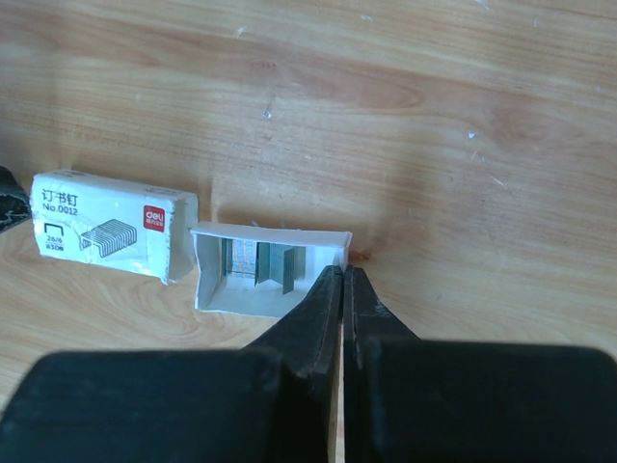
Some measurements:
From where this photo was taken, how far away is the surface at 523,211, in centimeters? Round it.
Somewhere near 13 cm.
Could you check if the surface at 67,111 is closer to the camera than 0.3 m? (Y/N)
Y.
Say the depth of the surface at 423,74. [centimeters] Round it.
That's 13 cm.
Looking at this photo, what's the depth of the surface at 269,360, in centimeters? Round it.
4 cm from the camera.
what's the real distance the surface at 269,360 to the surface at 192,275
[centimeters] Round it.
Roughly 14 cm in a straight line.
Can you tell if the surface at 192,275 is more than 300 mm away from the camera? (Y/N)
N.
